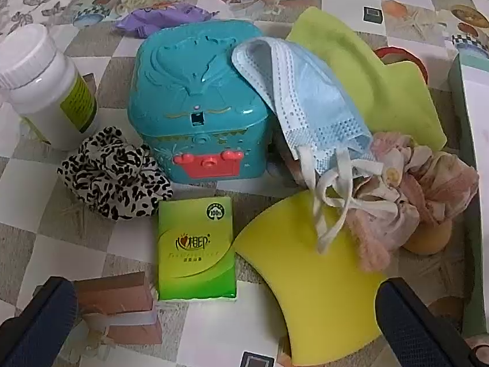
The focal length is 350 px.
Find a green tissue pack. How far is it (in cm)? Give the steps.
Position in the image: (195, 229)
Edges: (194, 199), (197, 298)
Span in the image = √((197 - 194)² + (298 - 199)²) = 99 px
Real span ≈ 6.2 cm
Distance from the camera = focal length · real span / span in the image = 350 · 6.2 / 99 = 21.9 cm
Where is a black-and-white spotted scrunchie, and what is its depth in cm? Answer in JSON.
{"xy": [118, 179], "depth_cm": 23.0}
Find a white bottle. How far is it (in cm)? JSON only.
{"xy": [45, 88], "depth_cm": 22.2}
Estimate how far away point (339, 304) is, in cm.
17.9
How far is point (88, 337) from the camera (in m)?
0.215
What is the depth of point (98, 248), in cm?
24.3
